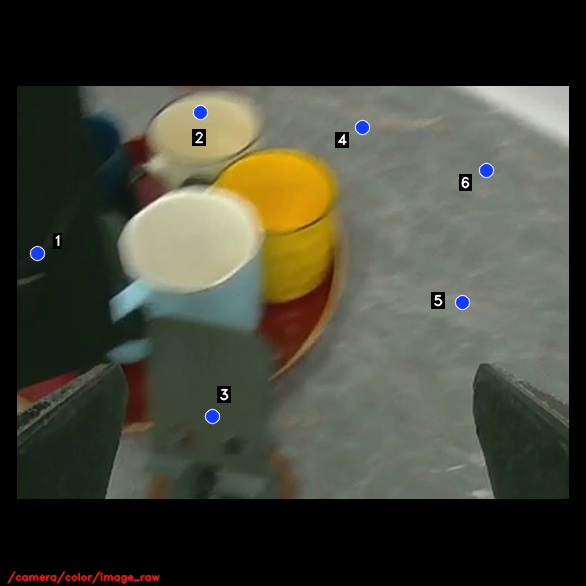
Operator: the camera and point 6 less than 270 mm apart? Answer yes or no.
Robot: No.
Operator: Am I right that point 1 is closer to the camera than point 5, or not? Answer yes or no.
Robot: Yes.
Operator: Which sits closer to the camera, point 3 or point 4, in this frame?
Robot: Point 3.
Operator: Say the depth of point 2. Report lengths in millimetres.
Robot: 511 mm.
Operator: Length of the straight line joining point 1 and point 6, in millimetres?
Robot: 465 mm.
